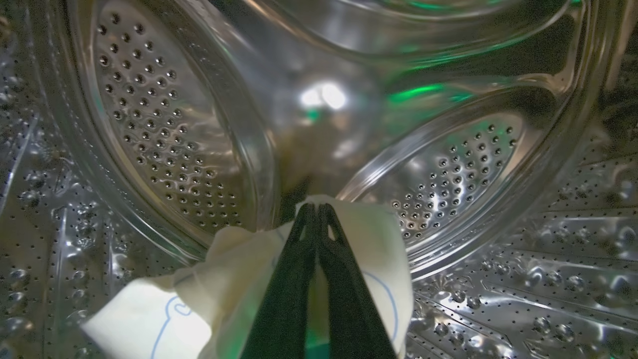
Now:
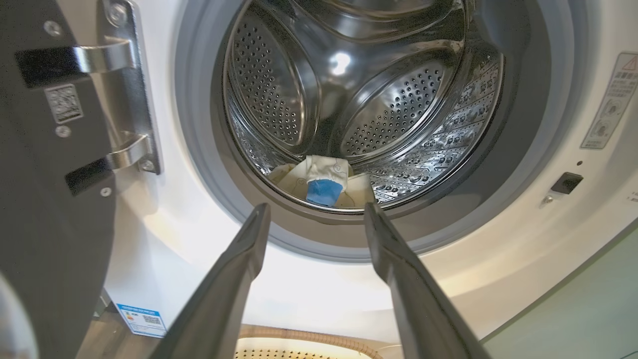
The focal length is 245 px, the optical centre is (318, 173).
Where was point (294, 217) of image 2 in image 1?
out of view
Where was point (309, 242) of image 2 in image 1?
out of view
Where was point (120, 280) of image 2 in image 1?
out of view
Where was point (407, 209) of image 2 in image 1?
out of view
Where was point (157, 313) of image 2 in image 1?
out of view
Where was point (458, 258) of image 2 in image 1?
out of view
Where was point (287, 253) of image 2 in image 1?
out of view
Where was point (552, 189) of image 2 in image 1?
out of view
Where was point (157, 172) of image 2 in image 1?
out of view
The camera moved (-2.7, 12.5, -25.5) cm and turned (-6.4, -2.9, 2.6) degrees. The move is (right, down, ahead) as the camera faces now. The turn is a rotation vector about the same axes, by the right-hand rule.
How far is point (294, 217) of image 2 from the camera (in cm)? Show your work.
Same point in image 1: out of view, so can't triangulate
Depth by eye ≈ 29.7 cm
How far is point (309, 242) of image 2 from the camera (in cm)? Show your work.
Same point in image 1: out of view, so can't triangulate
Depth by eye ≈ 28.1 cm
